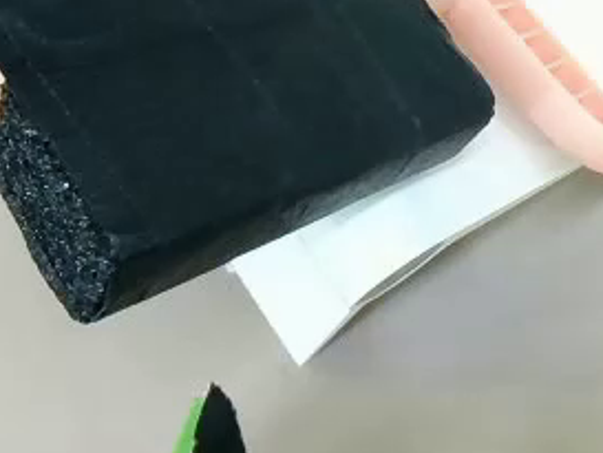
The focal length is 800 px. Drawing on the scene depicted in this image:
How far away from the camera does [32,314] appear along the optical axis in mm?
282

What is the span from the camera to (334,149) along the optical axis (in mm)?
124

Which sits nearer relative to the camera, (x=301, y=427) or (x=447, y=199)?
(x=447, y=199)

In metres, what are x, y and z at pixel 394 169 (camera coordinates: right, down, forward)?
(0.016, -0.010, 0.138)

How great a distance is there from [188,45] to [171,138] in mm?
18

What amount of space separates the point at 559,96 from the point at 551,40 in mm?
14

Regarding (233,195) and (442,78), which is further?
(442,78)

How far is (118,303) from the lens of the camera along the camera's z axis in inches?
4.20

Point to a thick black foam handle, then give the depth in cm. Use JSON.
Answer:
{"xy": [199, 60], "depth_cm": 12.0}

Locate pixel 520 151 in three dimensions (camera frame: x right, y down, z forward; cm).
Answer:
(5.3, -1.8, 19.0)

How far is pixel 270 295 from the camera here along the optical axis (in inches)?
9.34

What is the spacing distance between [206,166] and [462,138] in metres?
0.061

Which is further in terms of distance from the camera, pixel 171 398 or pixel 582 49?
pixel 171 398

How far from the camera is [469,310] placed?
238 mm

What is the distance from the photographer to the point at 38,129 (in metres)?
0.103

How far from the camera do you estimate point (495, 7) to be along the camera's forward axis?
177 mm

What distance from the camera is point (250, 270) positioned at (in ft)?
0.794

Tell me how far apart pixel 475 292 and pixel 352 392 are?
49mm
